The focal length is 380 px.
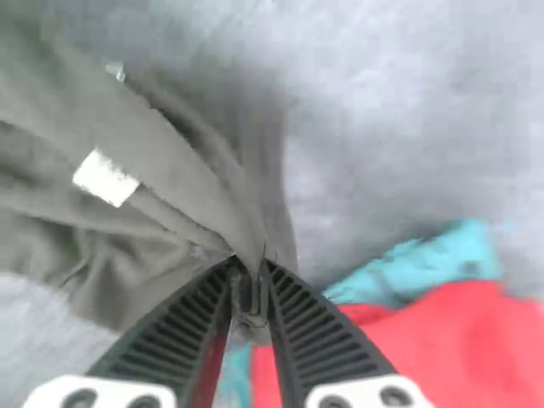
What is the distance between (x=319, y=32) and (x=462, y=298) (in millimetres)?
167

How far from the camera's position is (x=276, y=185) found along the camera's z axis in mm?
225

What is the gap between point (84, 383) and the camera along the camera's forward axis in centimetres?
7.1

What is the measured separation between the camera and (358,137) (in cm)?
22.9

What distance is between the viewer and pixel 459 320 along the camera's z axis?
21.4 cm

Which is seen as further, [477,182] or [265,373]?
[477,182]

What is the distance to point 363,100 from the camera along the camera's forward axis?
22.3 cm

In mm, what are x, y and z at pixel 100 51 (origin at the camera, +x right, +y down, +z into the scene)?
(-90, -77, 193)

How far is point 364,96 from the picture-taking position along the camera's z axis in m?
0.222

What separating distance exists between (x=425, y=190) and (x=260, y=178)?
0.109 meters

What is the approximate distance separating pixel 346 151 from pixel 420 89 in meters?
0.056

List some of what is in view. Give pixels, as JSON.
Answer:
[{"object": "olive shirt", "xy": [154, 212]}]

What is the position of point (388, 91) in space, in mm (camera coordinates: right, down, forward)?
(63, -66, 224)

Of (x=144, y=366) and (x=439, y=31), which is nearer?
(x=144, y=366)

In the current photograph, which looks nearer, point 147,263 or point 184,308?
point 184,308

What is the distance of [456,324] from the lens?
0.213 metres

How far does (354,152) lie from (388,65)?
0.171 ft

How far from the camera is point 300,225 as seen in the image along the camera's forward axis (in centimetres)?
23.9
